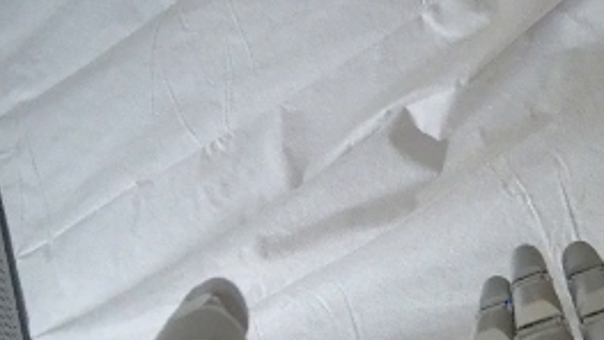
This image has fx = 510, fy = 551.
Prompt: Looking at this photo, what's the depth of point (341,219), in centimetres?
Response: It's roughly 57.5 cm from the lens.

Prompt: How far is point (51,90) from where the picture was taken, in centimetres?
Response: 84.6 cm, roughly.

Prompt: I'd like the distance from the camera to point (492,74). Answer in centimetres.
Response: The camera is 55.3 cm from point (492,74).

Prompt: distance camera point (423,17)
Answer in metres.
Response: 0.609 m from the camera.

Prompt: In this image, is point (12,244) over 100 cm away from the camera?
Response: No.

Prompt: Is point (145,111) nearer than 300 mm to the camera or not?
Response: No.

